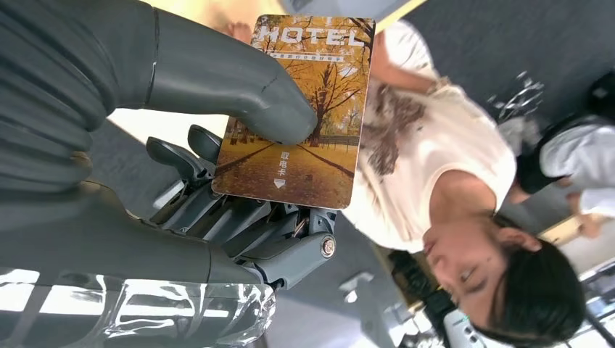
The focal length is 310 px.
Q1. What's the length of the vector from the spot at (486, 151) to the spot at (286, 307)? Give it in metres.
A1. 2.903

Q2. What's the length of the vector from the spot at (349, 112) to the spot at (230, 187)? Give it in metres.
A2. 0.057

Q3. What's the length of the vector from the spot at (550, 114) to the spot at (307, 176)? Give it in metres.
A3. 2.799

